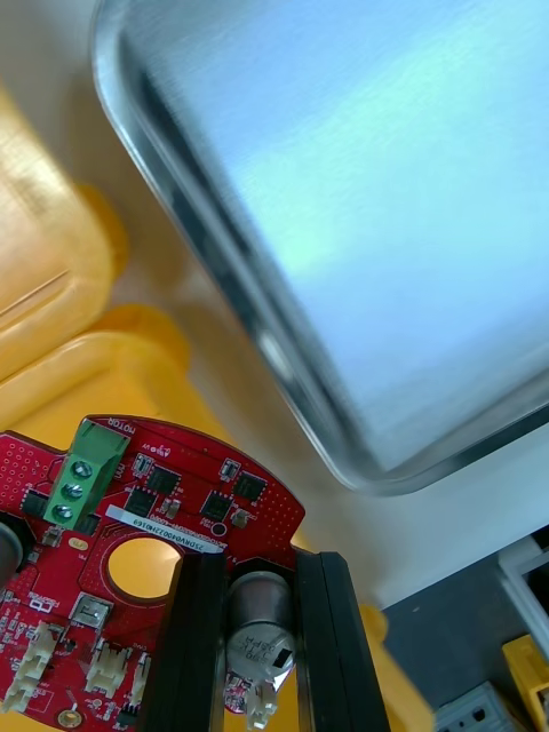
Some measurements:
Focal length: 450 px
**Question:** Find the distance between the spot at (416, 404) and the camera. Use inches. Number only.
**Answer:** 9.7

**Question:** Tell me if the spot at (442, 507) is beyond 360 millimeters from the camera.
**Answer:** No

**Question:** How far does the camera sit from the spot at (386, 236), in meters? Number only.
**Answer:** 0.215

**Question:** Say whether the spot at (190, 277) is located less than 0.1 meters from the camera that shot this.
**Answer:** No

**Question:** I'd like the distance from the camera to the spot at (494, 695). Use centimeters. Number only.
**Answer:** 164.9

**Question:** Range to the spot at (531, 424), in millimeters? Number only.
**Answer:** 231

